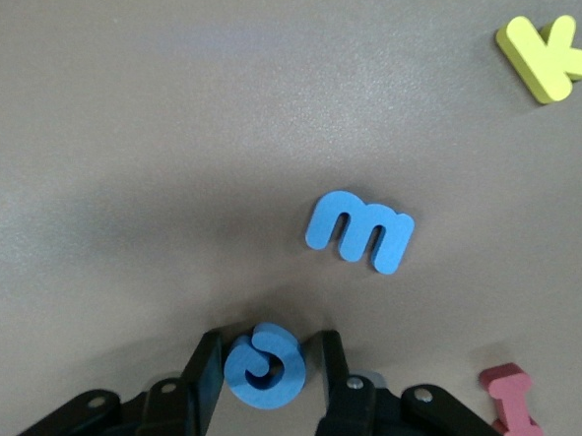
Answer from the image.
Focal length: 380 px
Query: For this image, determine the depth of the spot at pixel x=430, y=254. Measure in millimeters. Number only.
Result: 147
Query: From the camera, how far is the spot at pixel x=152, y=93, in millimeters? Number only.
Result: 140
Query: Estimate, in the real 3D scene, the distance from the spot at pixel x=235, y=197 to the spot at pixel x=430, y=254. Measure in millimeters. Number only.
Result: 78
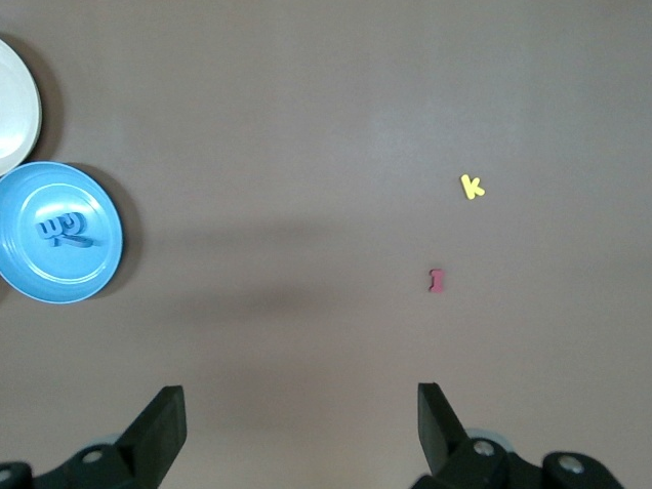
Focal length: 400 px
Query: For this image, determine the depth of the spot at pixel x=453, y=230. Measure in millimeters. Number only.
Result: 536
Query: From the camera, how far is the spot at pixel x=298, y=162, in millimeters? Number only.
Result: 536
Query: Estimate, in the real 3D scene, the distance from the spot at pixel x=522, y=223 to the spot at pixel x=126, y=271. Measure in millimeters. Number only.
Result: 559
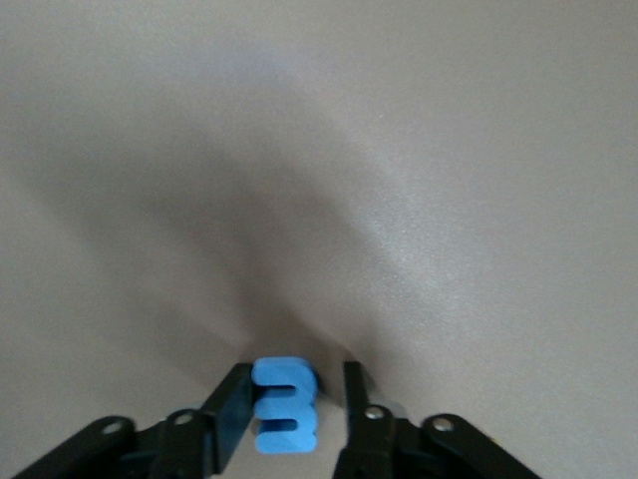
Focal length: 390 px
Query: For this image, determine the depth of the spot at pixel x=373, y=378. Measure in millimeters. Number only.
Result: 154
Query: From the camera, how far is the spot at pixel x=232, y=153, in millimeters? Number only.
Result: 144
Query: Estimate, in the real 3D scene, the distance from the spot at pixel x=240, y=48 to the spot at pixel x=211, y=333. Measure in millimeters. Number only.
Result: 108
